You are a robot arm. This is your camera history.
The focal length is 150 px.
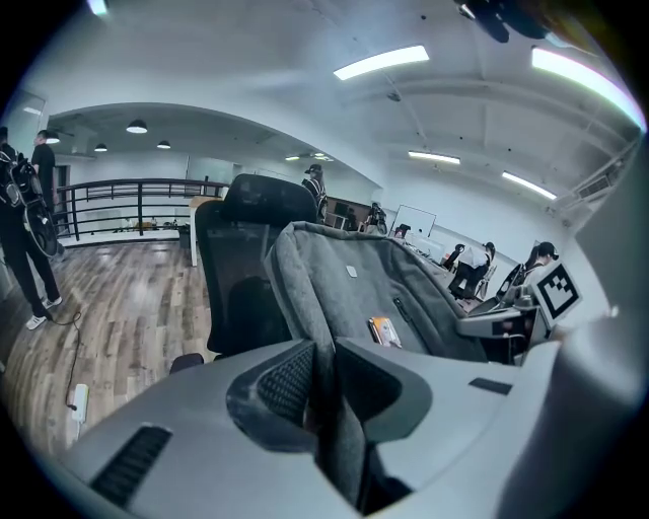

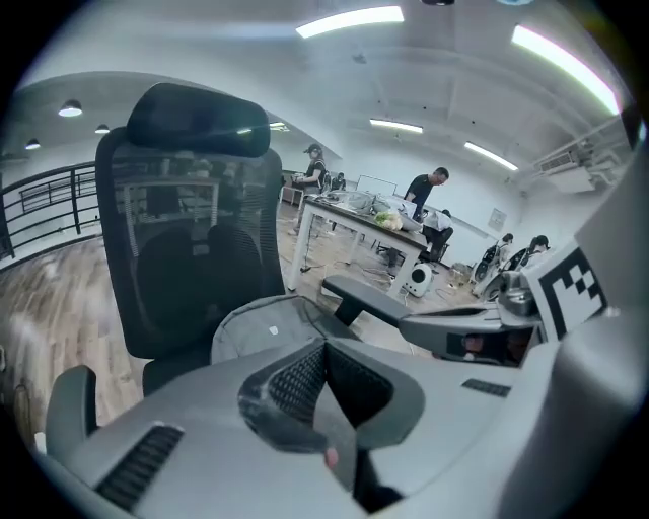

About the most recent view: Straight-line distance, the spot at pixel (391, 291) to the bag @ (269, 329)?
The Euclidean distance from the spot at pixel (391, 291) to the bag @ (269, 329) measures 72 centimeters.
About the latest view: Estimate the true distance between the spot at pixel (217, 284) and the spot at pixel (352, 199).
The vector from the spot at pixel (217, 284) to the spot at pixel (352, 199) has a length of 93 centimeters.
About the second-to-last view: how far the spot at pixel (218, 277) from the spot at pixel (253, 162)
The direct distance between the spot at pixel (218, 277) and the spot at pixel (253, 162) works out to 496 centimeters.
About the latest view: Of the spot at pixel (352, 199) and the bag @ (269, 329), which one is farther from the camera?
Comparing the spot at pixel (352, 199) and the bag @ (269, 329), the more distant object is the spot at pixel (352, 199).
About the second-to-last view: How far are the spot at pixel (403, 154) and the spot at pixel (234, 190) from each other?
The estimated distance from the spot at pixel (234, 190) to the spot at pixel (403, 154) is 550 centimeters.
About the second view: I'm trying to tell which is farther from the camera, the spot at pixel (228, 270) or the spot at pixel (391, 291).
Of the two, the spot at pixel (228, 270) and the spot at pixel (391, 291), the farther is the spot at pixel (391, 291).
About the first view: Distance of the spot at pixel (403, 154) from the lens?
From where the picture was taken, the spot at pixel (403, 154) is about 397 centimeters away.
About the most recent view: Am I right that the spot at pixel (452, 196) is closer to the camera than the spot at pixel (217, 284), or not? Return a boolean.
false
